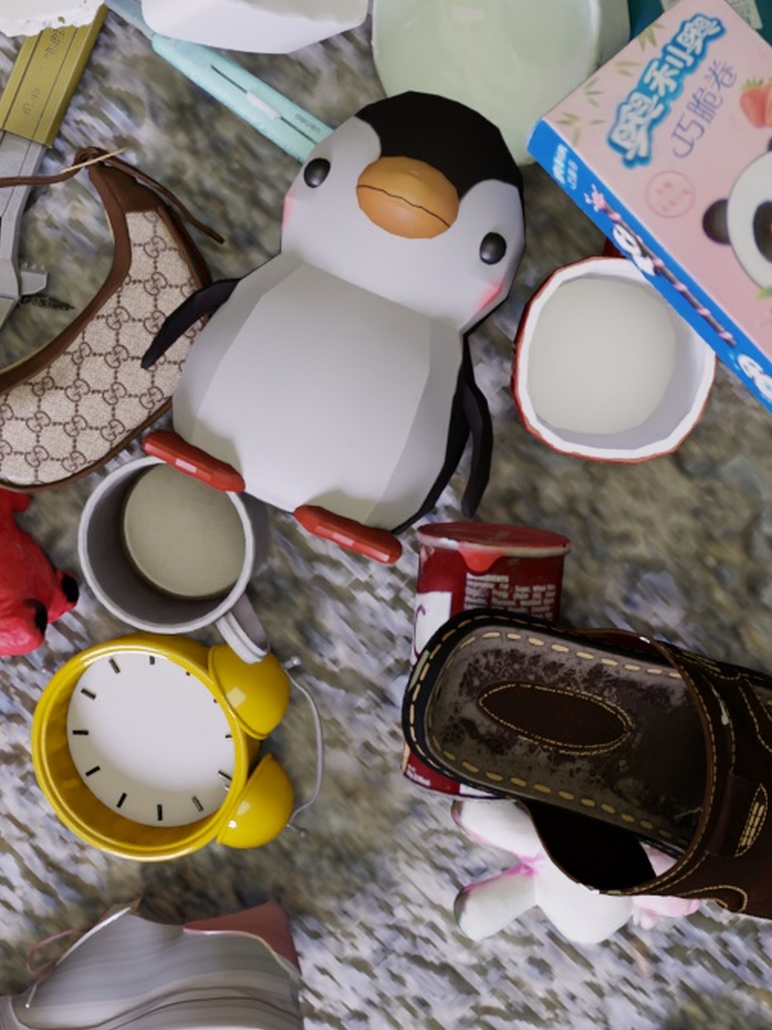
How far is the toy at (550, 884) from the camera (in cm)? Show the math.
Opposite edges: (457, 895), (701, 905)
True size: about 12.0 cm
Apparent size = sqrt((701 - 457)^2 + (905 - 895)^2) = 244 px
Focal length: about 1400 px
Distance = focal length * true size / apparent size = 1400 * 12.0 / 244 = 68.9 cm
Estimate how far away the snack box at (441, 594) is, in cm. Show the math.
Opposite edges: (493, 522), (478, 798)
True size: about 13.1 cm
Apparent size = sqrt((493 - 478)^2 + (798 - 522)^2) = 276 px
Distance = focal length * true size / apparent size = 1400 * 13.1 / 276 = 66.4 cm
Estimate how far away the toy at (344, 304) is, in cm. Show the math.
Opposite edges: (382, 98), (382, 563)
True size: about 20.5 cm
Apparent size = 563 - 98 = 465 px
Distance = focal length * true size / apparent size = 1400 * 20.5 / 465 = 61.7 cm
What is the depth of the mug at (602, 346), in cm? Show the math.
Opposite edges: (613, 255), (613, 462)
True size: about 9.1 cm
Apparent size = 462 - 255 = 207 px
Distance = focal length * true size / apparent size = 1400 * 9.1 / 207 = 61.5 cm
